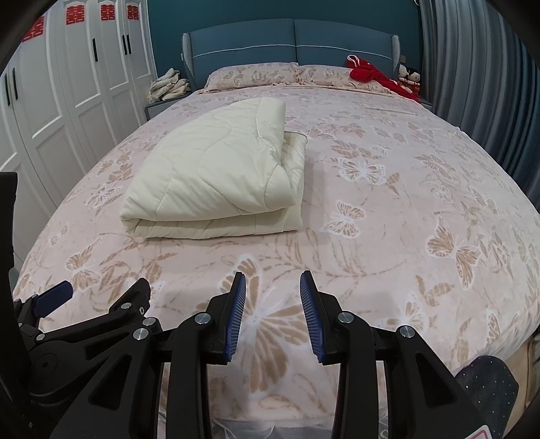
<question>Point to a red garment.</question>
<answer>(x=371, y=76)</answer>
